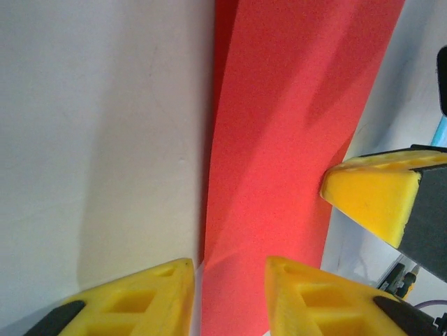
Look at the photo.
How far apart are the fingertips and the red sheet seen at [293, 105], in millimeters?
Distance is 63 millimeters.
